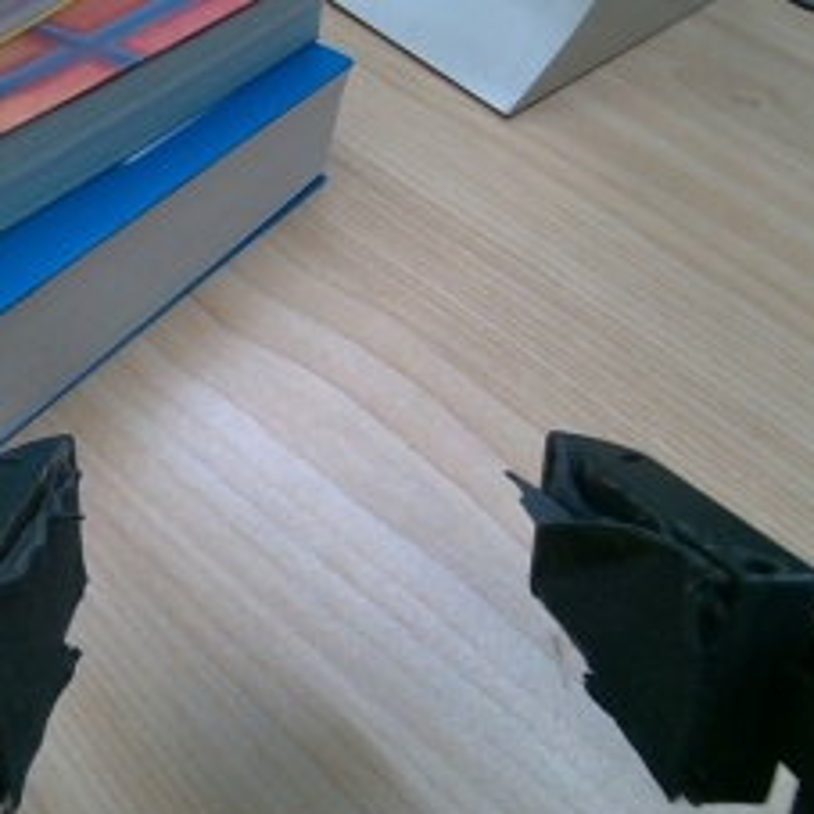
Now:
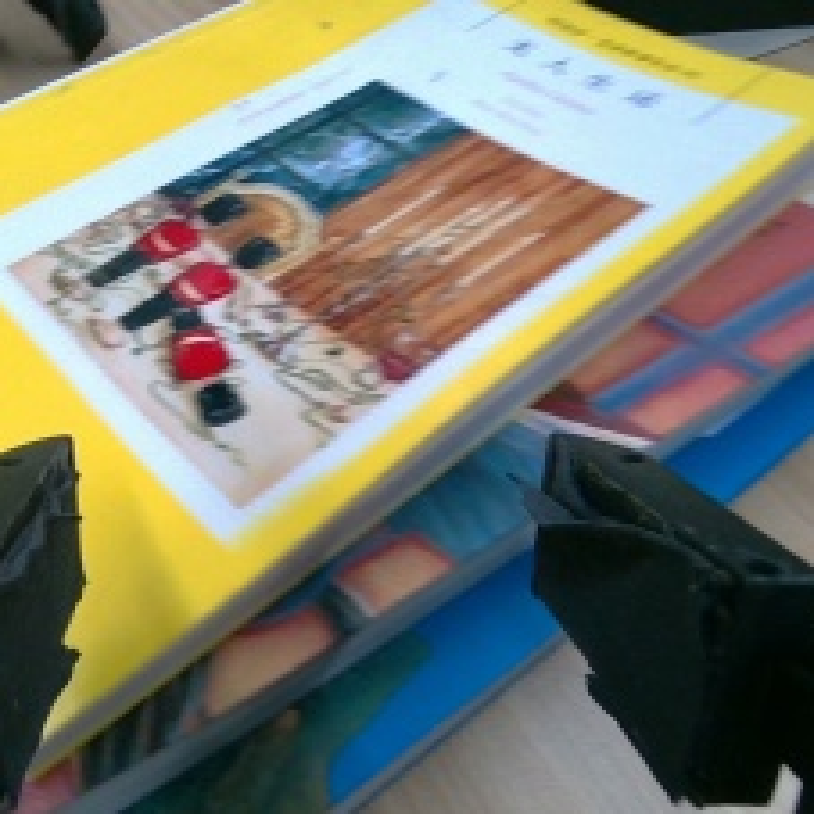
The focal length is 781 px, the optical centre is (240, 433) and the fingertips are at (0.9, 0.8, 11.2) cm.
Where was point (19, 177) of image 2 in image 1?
out of view
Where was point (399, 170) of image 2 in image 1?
out of view
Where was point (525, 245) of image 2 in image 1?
out of view
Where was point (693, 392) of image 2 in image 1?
[52, 89]
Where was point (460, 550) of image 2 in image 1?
out of view
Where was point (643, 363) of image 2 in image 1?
[7, 70]
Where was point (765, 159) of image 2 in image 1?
out of view
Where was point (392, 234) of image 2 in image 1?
out of view
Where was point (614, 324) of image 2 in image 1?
out of view
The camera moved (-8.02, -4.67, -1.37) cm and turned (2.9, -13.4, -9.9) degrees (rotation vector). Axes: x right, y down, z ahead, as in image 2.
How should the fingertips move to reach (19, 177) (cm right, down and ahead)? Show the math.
In image 1: out of view, so can't triangulate
Estimated depth ≈ 18.1 cm
Right of the camera = (x - centre x) · depth / focal length = (19 - 240) · 18.1 / 781 = -5.1 cm
Down from the camera = (y - centre y) · depth / focal length = (177 - 433) · 18.1 / 781 = -5.9 cm
From the fingertips = (right, down, depth) - fingertips = (-5.1, -5.9, 18.1) - (0.9, 0.8, 11.2) = (-6.0, -6.7, 6.9) cm
If I closed now, would that point be between the fingertips? no
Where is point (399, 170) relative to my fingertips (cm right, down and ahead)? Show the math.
In image 1: out of view, so can't triangulate
Estimated depth ≈ 17.5 cm
Right of the camera = (x - centre x) · depth / focal length = (399 - 240) · 17.5 / 781 = 3.6 cm
Down from the camera = (y - centre y) · depth / focal length = (170 - 433) · 17.5 / 781 = -5.9 cm
From the fingertips = (right, down, depth) - fingertips = (3.6, -5.9, 17.5) - (0.9, 0.8, 11.2) = (2.7, -6.7, 6.3) cm
If I closed now, would that point be between the fingertips? no
